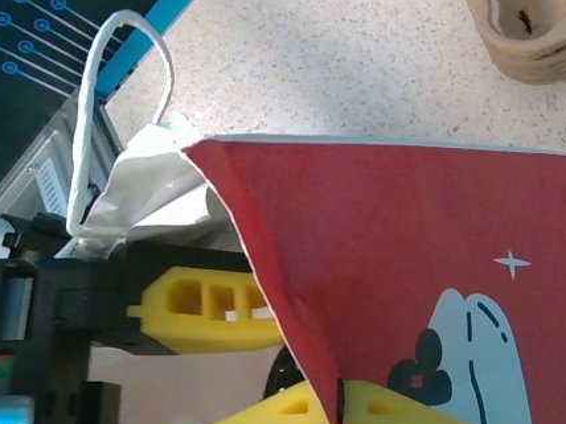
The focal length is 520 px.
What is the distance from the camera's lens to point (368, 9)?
497 mm

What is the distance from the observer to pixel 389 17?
0.480m

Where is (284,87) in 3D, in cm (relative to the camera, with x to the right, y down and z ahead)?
(0.3, -12.8, 53.5)

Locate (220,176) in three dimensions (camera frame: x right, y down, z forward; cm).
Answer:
(-1.1, -0.7, 9.6)

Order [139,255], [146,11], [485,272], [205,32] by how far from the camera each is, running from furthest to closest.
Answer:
[146,11] > [205,32] > [139,255] > [485,272]

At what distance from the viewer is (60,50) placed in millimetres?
721

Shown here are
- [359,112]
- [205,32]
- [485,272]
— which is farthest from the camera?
[205,32]

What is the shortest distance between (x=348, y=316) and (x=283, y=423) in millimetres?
33

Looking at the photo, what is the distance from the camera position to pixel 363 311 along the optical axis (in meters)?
0.105

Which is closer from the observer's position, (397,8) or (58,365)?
(58,365)

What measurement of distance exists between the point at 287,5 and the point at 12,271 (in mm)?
486

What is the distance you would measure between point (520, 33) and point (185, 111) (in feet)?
1.279

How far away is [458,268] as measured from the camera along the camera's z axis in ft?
0.398

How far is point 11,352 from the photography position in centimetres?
14.1

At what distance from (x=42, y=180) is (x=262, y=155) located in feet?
2.408

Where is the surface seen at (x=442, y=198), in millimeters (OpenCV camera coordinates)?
(40, -3, 127)

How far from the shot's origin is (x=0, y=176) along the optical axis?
0.820m

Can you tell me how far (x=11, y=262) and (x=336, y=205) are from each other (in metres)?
0.095

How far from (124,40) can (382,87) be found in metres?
0.437

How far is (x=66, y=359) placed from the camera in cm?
14.7

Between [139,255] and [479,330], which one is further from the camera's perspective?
[139,255]

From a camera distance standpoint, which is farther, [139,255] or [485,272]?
[139,255]

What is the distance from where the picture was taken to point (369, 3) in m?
0.498
